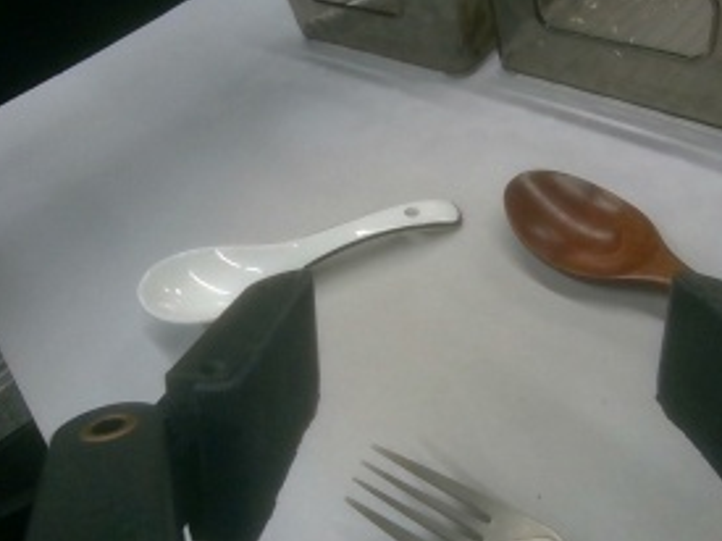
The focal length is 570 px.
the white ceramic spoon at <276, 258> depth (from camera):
24.8 centimetres
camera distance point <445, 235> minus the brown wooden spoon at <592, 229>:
4.6 centimetres
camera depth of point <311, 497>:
18.6 centimetres
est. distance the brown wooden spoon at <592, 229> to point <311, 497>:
13.1 centimetres
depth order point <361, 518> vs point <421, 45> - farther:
point <421, 45>
